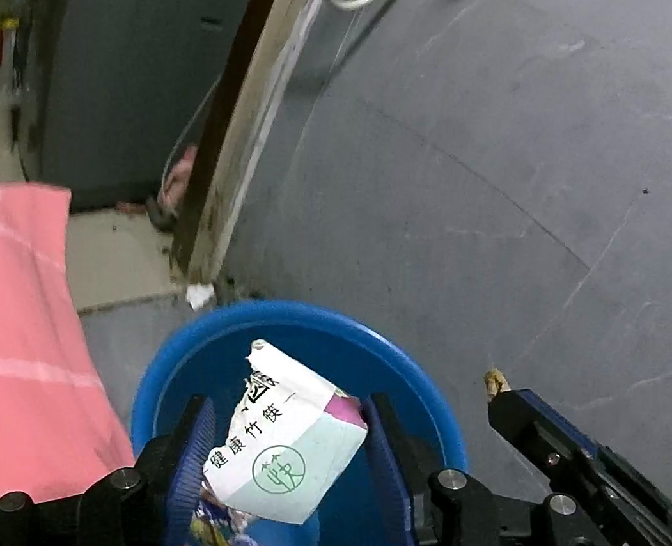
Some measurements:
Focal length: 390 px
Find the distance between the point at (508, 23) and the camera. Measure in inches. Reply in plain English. Somewhere near 19.0 in.
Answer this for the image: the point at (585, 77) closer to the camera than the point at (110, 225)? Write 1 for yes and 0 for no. 1
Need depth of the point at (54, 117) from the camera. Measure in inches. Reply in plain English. Roughly 27.8 in.
